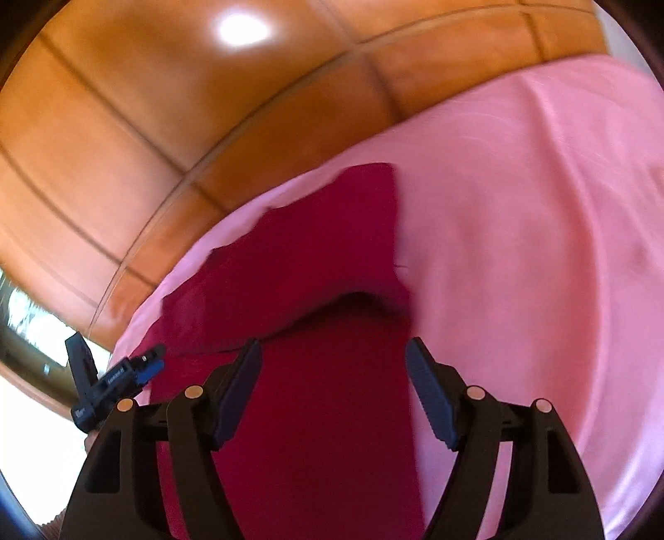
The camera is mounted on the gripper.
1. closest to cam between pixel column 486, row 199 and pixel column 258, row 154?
pixel column 486, row 199
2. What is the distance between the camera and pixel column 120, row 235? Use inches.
19.7
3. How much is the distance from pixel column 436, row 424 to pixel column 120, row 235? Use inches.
29.8
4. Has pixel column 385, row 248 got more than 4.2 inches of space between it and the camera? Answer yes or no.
Yes
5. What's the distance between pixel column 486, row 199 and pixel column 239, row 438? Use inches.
12.3
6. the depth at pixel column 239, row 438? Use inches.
7.5
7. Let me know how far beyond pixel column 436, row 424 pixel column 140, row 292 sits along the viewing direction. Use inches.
23.1
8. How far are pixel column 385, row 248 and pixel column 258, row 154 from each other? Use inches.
14.0
